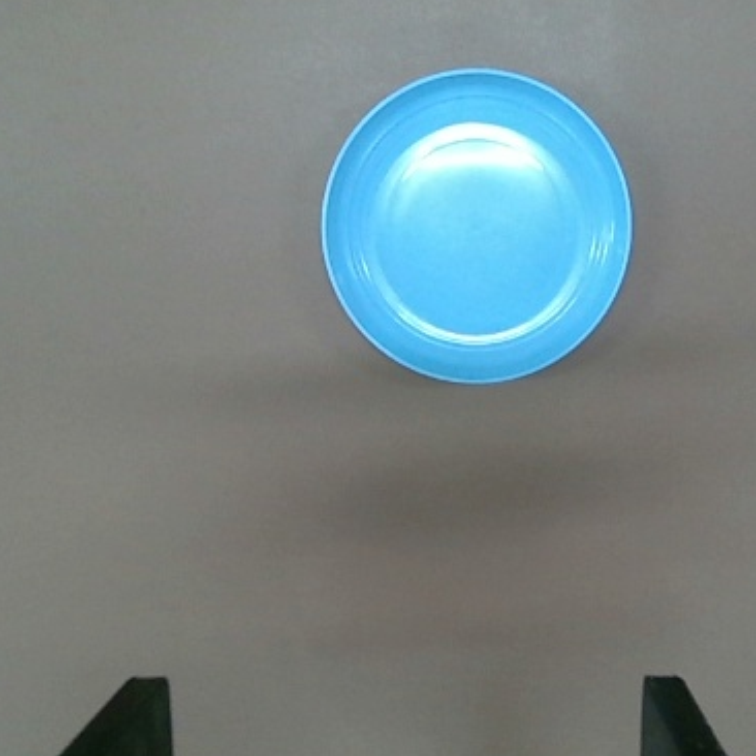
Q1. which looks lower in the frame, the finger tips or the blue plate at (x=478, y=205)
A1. the finger tips

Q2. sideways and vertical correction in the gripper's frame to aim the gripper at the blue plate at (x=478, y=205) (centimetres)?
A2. 2.2 centimetres right / 15.1 centimetres up

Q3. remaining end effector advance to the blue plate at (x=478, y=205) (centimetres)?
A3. 37.4 centimetres

